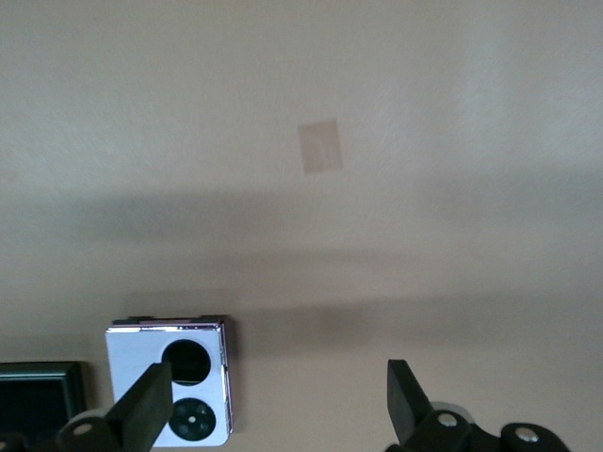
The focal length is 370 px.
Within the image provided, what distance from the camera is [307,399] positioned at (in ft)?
0.817

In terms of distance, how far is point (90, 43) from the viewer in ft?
0.710

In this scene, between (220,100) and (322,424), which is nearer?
(220,100)

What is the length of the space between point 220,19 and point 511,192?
203mm

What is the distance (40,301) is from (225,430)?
0.499ft

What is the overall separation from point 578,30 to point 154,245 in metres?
0.284

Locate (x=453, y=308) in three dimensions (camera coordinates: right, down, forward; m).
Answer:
(0.096, 0.051, 0.235)

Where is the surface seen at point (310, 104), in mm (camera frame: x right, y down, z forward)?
(4, -75, 219)

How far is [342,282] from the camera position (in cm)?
23.5

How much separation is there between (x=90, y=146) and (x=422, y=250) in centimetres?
21.8

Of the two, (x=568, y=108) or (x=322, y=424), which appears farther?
(x=322, y=424)

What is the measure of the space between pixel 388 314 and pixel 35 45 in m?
0.273

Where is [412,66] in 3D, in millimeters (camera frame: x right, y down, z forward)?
(63, -96, 213)

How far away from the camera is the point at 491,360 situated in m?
0.240

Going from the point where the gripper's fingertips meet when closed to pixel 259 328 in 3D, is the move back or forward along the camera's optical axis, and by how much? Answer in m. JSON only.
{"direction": "forward", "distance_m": 0.079}

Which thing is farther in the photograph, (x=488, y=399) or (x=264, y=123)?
(x=488, y=399)

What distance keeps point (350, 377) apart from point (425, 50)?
0.211 m

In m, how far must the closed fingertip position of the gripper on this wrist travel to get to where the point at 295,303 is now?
0.076

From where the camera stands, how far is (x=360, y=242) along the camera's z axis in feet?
0.758

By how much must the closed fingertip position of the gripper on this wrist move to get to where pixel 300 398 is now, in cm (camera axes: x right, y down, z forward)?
(0.7, 5.3, 8.5)

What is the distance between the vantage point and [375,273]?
0.767 feet

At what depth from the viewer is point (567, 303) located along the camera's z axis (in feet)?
0.762

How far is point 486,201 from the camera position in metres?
0.224

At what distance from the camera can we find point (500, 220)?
226mm

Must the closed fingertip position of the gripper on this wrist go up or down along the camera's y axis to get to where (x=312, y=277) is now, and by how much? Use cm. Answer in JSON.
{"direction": "up", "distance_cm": 3.2}
